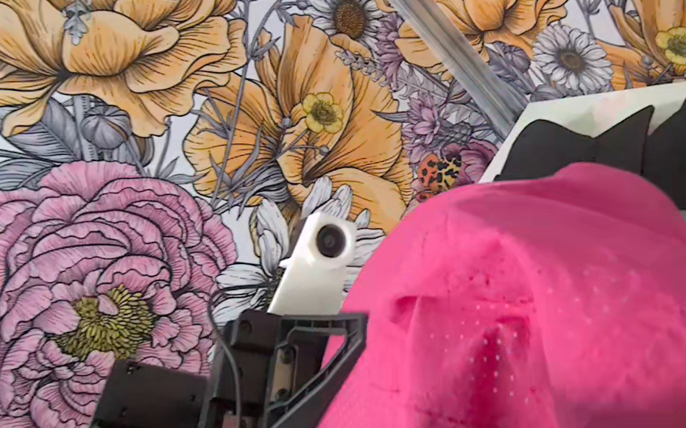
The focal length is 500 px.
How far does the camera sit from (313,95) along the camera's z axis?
28.02 inches

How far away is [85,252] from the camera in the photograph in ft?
2.14

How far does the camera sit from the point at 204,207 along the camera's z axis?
0.69 m

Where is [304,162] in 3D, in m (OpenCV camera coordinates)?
(-0.047, -0.068, 0.718)

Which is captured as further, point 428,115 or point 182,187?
point 428,115

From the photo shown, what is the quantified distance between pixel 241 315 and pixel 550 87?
583 millimetres

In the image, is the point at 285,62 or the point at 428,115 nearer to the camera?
the point at 285,62

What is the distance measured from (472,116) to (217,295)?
45.7 centimetres

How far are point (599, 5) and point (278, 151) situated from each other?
44.7cm

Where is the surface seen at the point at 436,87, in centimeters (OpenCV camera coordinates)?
(15.1, -18.8, 76.5)

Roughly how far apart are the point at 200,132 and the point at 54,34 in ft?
0.57

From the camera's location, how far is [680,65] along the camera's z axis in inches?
19.61

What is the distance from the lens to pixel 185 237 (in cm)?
68.4

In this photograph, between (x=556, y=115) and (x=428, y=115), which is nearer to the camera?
(x=556, y=115)

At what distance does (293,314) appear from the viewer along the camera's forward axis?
33.4cm

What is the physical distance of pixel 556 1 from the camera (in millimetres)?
557

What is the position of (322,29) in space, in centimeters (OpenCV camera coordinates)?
(-2.3, -24.2, 70.5)

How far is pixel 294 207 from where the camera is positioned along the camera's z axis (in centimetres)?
72.0

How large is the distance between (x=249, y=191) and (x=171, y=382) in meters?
0.40

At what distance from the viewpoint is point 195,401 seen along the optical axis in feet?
1.02

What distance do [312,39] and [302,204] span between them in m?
0.21
